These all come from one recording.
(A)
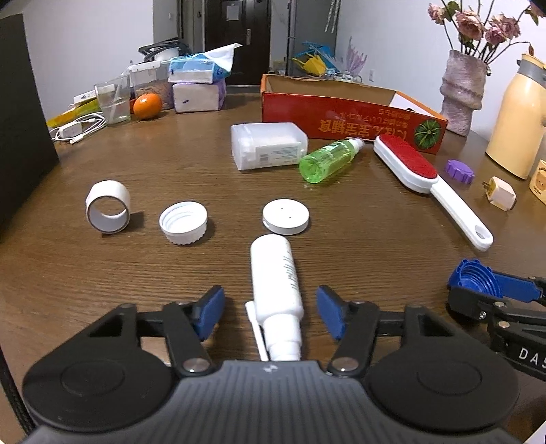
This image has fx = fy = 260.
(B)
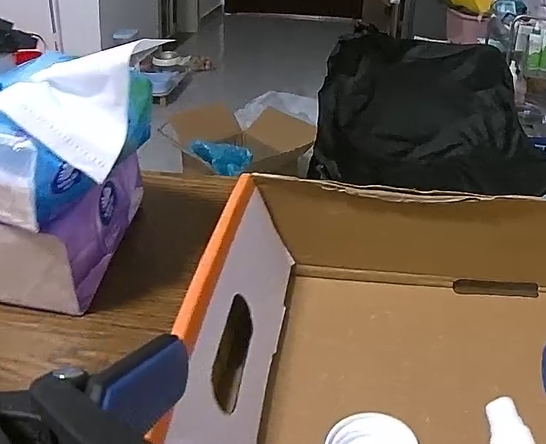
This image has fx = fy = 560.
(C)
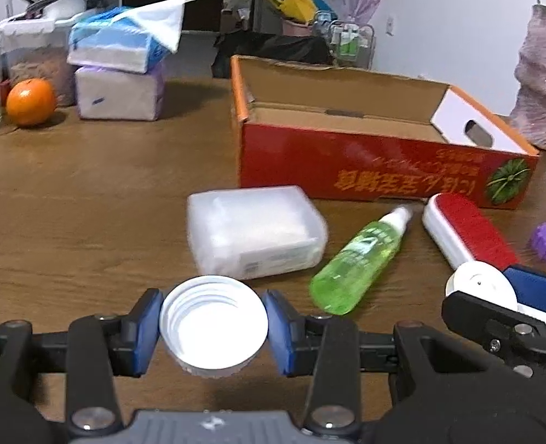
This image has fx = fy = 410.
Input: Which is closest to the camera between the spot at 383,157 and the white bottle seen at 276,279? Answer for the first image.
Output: The white bottle seen at 276,279 is the nearer one.
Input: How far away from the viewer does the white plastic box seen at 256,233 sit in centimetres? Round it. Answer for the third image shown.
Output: About 26 cm from the camera.
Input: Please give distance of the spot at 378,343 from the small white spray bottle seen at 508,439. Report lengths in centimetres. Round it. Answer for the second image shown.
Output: They're about 10 cm apart.
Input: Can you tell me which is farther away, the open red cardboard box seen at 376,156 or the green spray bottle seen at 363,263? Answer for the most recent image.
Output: The open red cardboard box sits farther back.
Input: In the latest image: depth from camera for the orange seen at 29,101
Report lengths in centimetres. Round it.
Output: Close to 40 cm.
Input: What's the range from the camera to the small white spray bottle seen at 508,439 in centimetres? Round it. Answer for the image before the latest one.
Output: Maybe 21 cm.
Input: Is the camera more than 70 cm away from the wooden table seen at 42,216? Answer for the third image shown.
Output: No.
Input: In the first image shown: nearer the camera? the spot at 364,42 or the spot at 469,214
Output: The spot at 469,214 is closest.
